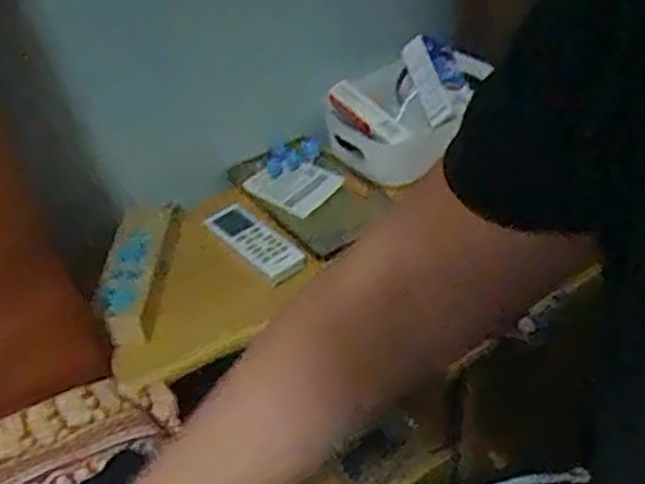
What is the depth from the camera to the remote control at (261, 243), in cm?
76.2
